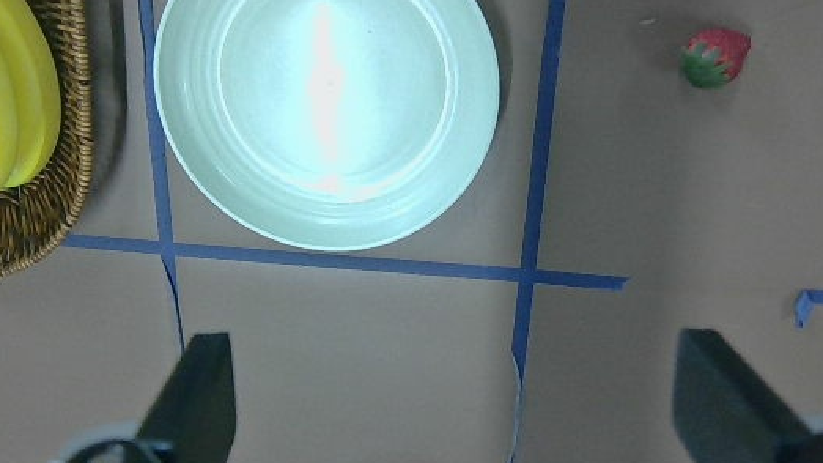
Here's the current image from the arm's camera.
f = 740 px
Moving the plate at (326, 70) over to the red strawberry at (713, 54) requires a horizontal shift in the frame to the right.
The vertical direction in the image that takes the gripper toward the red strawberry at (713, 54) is up.
